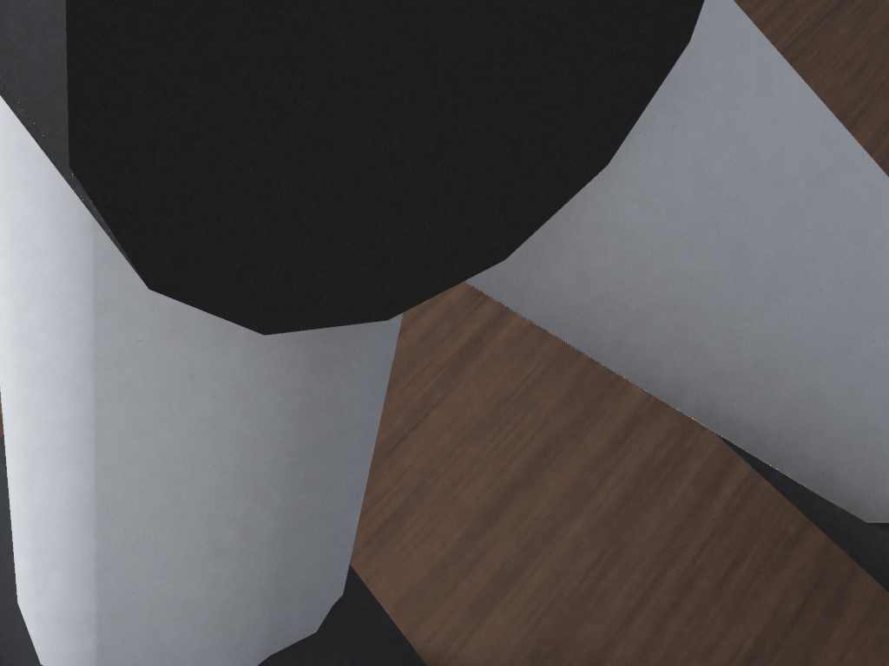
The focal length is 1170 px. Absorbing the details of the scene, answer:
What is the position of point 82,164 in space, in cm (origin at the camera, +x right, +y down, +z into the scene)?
(-4.0, -1.9, 12.9)

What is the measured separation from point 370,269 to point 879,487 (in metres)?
0.202

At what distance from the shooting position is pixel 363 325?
210 mm

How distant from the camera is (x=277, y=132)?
0.144 meters

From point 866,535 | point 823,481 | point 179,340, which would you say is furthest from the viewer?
point 866,535

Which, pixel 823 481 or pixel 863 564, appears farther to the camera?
pixel 863 564

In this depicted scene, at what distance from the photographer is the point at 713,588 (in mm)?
452

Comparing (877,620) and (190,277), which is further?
(877,620)

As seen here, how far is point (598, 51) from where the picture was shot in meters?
0.172

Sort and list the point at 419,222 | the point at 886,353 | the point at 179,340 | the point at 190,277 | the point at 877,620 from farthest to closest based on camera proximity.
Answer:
the point at 877,620, the point at 886,353, the point at 179,340, the point at 419,222, the point at 190,277

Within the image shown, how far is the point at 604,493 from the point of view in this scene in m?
0.481

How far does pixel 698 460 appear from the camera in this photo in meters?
0.493

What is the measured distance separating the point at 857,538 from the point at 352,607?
170 millimetres

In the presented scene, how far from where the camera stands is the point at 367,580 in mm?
452

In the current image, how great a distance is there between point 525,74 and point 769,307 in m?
0.098

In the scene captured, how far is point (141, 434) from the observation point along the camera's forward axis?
0.680ft

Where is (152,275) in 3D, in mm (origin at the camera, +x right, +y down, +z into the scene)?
(-36, -7, 146)

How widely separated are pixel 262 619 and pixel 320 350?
0.250ft

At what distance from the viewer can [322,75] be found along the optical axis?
0.142 meters

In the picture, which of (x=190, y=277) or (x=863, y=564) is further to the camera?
(x=863, y=564)

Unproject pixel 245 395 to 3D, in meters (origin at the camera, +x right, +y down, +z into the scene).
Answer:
(-0.035, 0.011, 0.203)

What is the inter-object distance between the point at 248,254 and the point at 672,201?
0.287ft

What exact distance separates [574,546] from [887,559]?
13.6cm
